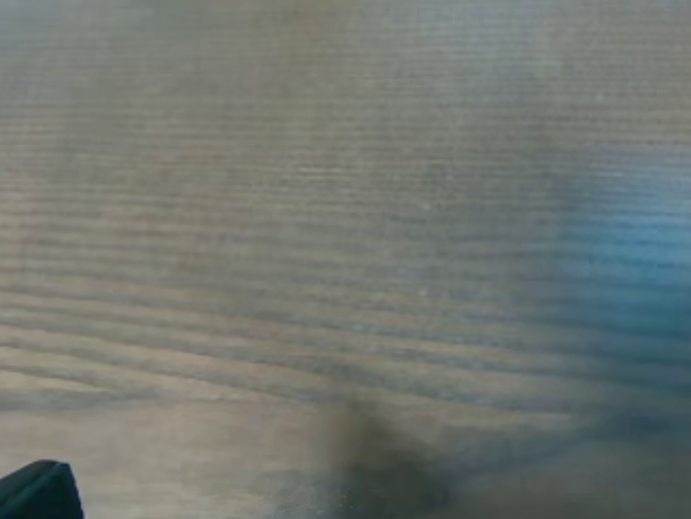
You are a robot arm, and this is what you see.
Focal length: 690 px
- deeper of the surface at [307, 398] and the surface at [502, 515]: The surface at [307, 398].
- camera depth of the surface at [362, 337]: 20.1 centimeters.
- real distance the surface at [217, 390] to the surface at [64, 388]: 4.9 centimeters.
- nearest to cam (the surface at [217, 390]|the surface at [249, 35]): The surface at [217, 390].
